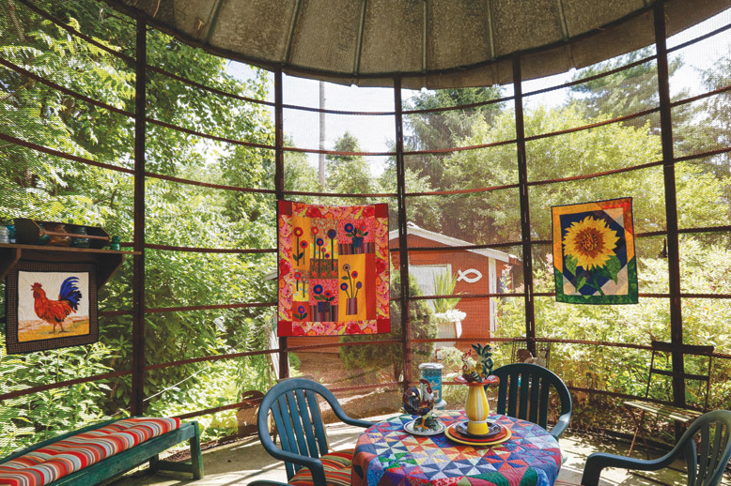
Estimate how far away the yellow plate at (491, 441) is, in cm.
188.7
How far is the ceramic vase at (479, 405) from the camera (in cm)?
195.3
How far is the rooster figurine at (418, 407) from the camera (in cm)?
211.1
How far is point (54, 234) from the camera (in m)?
2.744
